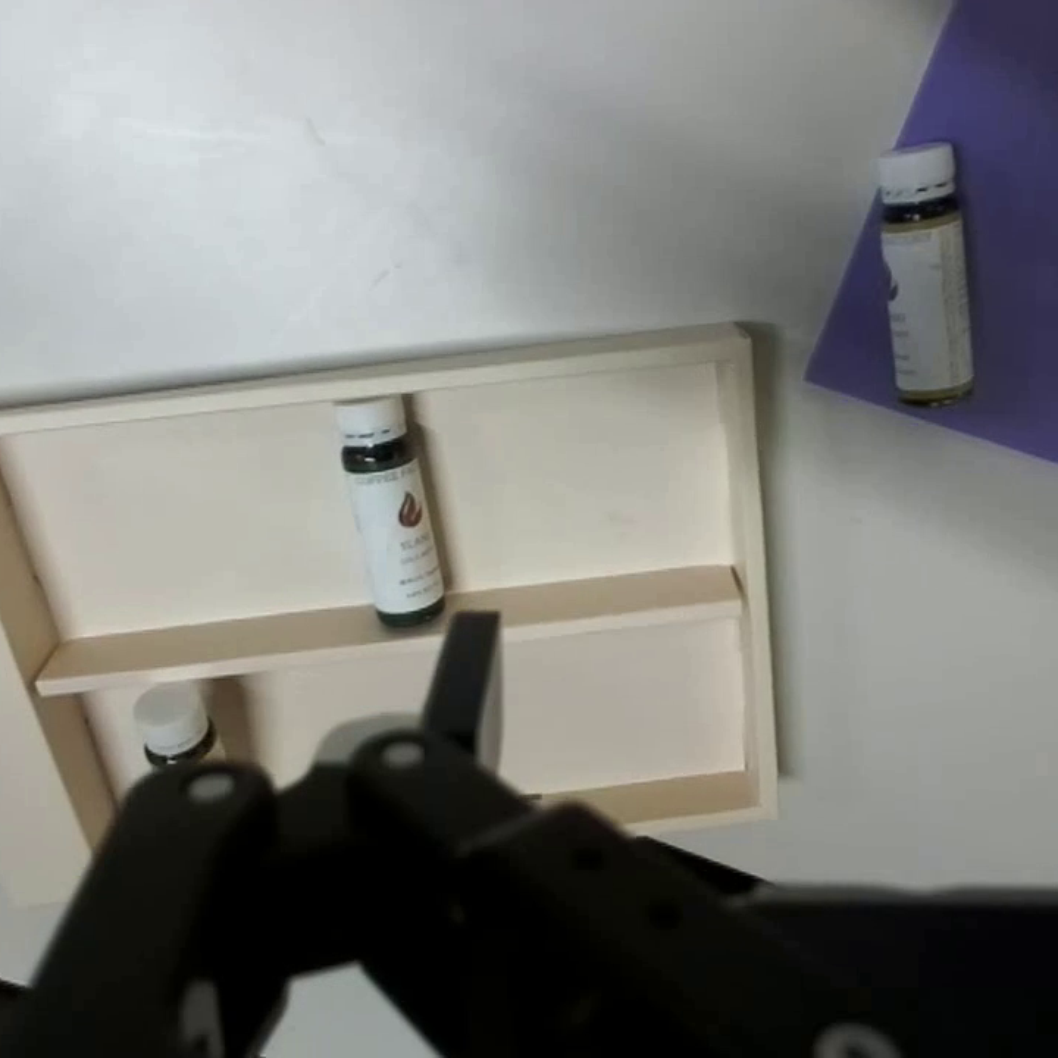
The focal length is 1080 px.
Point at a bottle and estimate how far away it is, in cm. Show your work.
Position in the image: (376, 443)
Opposite edges: (366, 399), (417, 623)
Size in pixels = √((417 − 366)² + (623 − 399)²) = 230 px
Physical size ≈ 7.7 cm
Depth = focal length × physical size / size in pixels = 1080 × 7.7 / 230 = 36.2 cm
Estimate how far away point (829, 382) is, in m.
0.361
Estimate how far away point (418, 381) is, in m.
0.331
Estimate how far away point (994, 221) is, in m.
0.344
